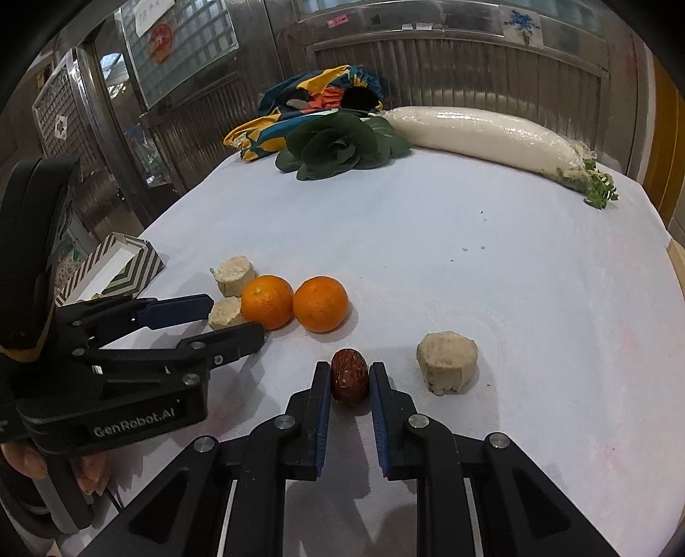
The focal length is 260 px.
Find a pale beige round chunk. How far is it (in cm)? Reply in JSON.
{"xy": [445, 356], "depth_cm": 10.8}
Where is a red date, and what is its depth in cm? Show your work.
Position in the image: (348, 366)
Endpoints: (349, 348), (350, 405)
Span in the image = sqrt((350 - 349)^2 + (405 - 348)^2) = 57 px
Actual span: about 2.7 cm
Distance from the camera = focal length * actual span / span in the image = 260 * 2.7 / 57 = 12.3 cm
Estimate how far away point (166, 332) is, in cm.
18.0
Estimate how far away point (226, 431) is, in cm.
12.3
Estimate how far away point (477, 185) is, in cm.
23.1
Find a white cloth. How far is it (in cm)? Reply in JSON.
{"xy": [567, 294], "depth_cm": 13.3}
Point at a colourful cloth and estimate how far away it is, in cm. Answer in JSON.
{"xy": [308, 95], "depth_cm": 40.2}
